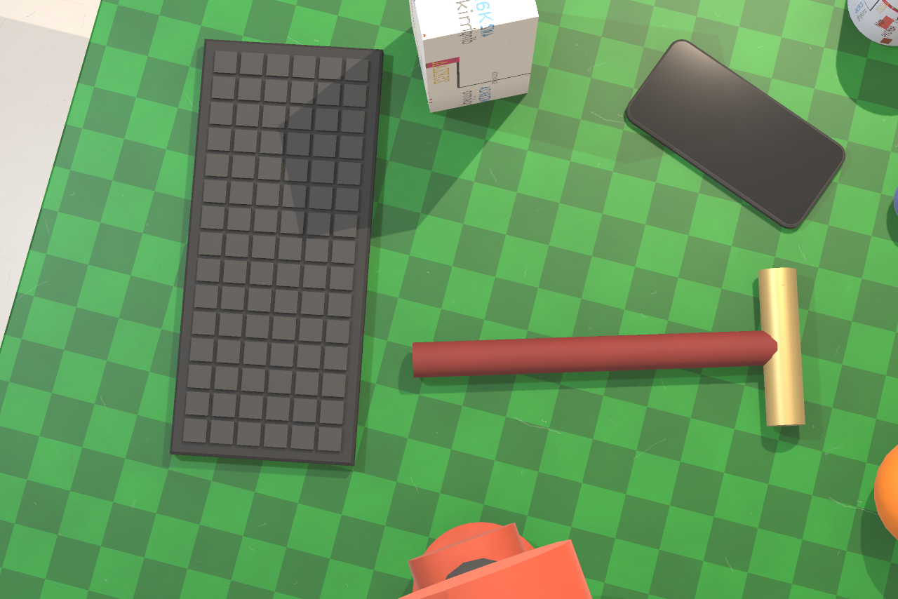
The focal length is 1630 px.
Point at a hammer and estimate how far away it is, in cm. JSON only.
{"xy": [651, 351], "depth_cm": 113.6}
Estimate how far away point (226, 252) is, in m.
1.157
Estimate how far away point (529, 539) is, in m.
1.147
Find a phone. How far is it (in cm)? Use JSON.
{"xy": [735, 134], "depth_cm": 117.2}
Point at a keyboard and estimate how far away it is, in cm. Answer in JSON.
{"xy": [278, 253], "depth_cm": 116.0}
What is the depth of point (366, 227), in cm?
116.1
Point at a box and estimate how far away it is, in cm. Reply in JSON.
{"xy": [473, 49], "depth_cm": 104.0}
